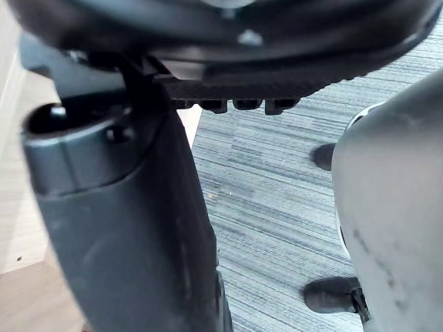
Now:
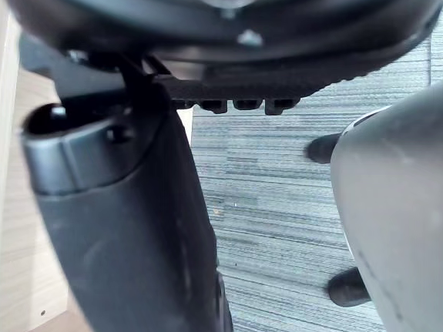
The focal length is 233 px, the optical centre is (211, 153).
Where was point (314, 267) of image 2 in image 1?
[295, 269]
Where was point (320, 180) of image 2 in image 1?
[319, 186]
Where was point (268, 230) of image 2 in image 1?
[258, 224]
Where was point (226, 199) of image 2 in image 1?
[223, 186]
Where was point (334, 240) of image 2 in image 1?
[321, 247]
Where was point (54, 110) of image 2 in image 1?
on the gripper
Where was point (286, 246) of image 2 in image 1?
[272, 243]
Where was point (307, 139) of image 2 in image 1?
[316, 143]
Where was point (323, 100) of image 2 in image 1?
[341, 107]
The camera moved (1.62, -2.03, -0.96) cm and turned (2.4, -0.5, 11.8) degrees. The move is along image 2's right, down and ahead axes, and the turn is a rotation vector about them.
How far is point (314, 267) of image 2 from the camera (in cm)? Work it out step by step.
Match in image 1: (295, 269)
Lens distortion: small
Without the rotation = (295, 269) rotated by (-2.4, 0.5, -11.8) degrees = (323, 261)
Shift in x = 323 − 314 = 9 px, too small to triangulate
Depth by eye ≈ 59.1 cm
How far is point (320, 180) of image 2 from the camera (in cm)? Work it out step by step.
Match in image 1: (319, 186)
Lens distortion: small
Without the rotation = (319, 186) rotated by (-2.4, 0.5, -11.8) degrees = (328, 173)
Shift in x = 328 − 320 = 8 px, too small to triangulate
Depth by eye ≈ 59.5 cm
